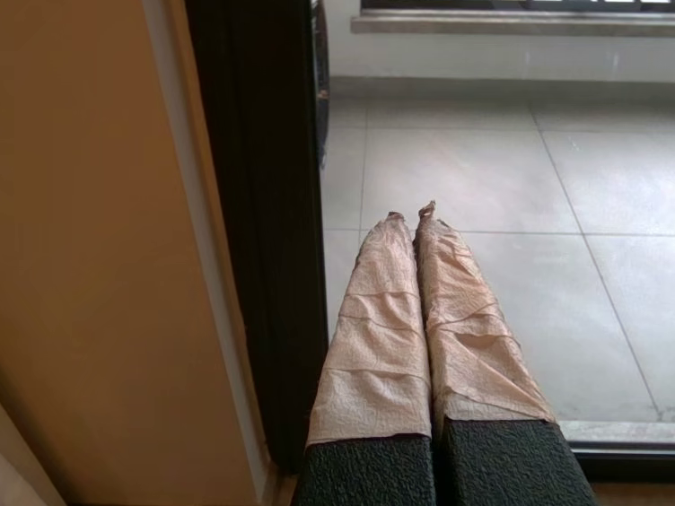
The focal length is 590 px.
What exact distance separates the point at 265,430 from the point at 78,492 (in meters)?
0.299

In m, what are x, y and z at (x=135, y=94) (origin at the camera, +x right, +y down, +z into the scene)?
(-0.151, -0.119, 0.448)

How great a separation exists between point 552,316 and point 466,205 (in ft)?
1.503

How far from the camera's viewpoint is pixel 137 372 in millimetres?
694

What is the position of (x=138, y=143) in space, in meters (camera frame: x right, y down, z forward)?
(-0.159, -0.088, 0.478)

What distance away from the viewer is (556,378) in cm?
126.1

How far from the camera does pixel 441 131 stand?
200.3 centimetres

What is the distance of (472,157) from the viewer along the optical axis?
6.204 ft

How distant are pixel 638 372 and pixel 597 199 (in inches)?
24.66

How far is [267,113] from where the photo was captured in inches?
21.79

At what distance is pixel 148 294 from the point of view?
1.969 feet

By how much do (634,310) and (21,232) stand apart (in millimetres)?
1327

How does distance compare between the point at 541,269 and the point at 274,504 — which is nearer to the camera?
the point at 274,504

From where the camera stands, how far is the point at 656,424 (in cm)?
116.6

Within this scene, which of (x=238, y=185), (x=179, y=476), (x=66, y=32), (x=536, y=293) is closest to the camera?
(x=66, y=32)

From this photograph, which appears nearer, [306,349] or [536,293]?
[306,349]

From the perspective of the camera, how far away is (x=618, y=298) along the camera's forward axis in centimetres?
142.1

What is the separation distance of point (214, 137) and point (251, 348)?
338 millimetres

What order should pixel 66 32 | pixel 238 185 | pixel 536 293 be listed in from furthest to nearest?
pixel 536 293
pixel 238 185
pixel 66 32

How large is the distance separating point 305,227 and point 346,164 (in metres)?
1.263

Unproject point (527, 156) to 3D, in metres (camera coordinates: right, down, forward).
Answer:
(0.619, -0.312, 1.882)

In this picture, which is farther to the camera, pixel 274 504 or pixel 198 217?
pixel 274 504

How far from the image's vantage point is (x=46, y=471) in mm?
869
